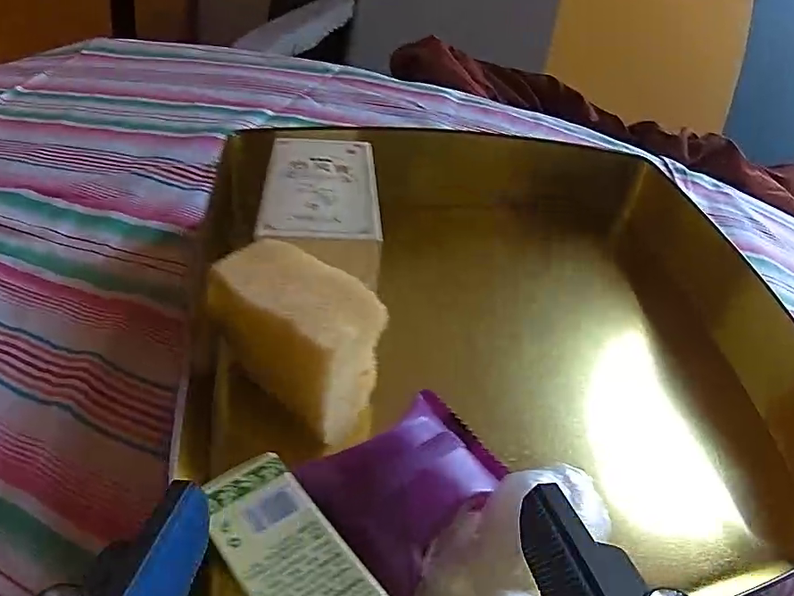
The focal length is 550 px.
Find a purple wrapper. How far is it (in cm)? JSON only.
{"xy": [392, 489], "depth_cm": 15.7}
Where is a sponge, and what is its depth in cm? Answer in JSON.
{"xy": [303, 327], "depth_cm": 16.7}
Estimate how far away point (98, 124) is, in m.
0.401
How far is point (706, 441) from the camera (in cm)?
22.1
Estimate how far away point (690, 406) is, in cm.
23.6
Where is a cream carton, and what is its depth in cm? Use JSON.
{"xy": [309, 585], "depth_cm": 13.3}
